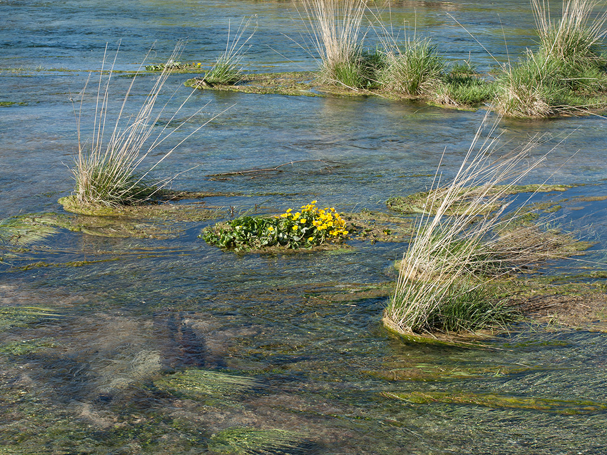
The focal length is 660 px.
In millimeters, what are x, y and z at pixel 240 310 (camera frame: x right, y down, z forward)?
(-383, 510, 4070)

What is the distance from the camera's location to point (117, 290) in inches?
169

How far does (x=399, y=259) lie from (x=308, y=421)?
2.18 metres

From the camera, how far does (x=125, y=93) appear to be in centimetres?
995

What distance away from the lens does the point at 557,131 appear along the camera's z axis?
8341mm

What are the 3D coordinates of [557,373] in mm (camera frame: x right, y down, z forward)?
(1290, 745, 3365)

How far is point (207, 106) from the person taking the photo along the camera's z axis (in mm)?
9590

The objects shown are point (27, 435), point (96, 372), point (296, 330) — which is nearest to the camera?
point (27, 435)

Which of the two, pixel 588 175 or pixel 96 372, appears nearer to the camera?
pixel 96 372

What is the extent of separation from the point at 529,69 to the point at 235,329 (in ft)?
22.8

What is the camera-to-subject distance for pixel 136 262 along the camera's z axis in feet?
15.6

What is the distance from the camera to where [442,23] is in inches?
728

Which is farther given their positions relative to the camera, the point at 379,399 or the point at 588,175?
the point at 588,175

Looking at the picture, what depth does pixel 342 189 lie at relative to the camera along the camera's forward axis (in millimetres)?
6329

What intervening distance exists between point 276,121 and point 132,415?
20.8 ft

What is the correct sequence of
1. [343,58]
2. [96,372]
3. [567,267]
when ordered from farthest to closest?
[343,58], [567,267], [96,372]

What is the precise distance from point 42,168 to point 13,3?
716 inches

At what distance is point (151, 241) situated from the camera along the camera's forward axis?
5131 millimetres

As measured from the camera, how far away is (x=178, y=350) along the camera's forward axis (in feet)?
11.6

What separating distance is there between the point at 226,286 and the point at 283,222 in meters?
0.91

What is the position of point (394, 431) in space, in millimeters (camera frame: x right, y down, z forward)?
(391, 877, 2850)

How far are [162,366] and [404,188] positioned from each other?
360cm

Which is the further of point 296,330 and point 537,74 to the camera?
point 537,74
